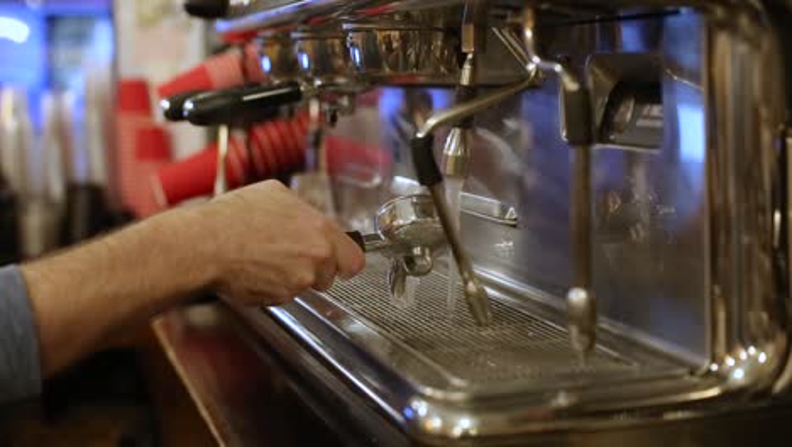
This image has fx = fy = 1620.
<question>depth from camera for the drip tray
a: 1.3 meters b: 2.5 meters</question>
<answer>a: 1.3 meters</answer>
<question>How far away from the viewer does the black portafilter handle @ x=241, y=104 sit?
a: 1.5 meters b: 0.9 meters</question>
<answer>a: 1.5 meters</answer>
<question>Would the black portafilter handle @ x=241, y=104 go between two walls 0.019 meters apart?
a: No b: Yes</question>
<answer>a: No</answer>
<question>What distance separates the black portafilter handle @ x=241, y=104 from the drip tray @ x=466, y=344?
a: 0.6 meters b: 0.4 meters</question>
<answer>b: 0.4 meters</answer>
